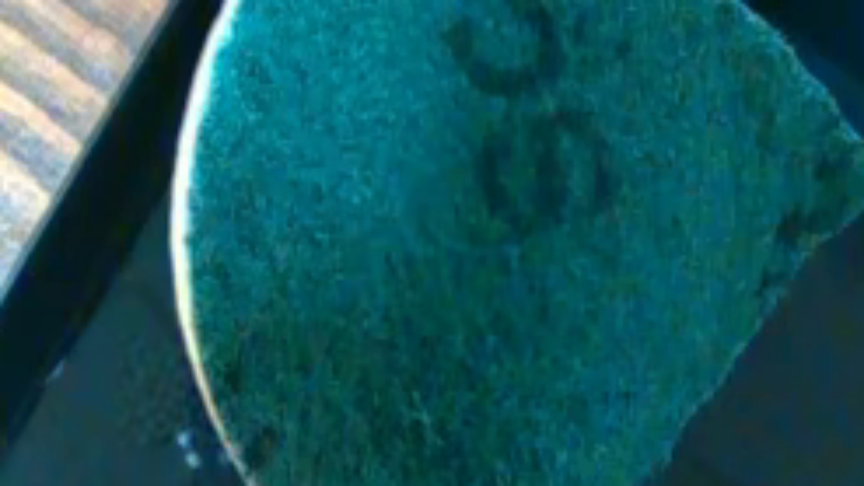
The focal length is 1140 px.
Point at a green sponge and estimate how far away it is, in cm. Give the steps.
Location: (519, 162)
Edges: (196, 80), (684, 425)
Apparent size = √((684 - 196)² + (425 - 80)²) = 598 px
Real size ≈ 4.4 cm
Depth = focal length · real size / apparent size = 1140 · 4.4 / 598 = 8.4 cm
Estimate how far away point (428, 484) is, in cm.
7.8
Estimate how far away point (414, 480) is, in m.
0.078
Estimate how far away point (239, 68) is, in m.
0.084
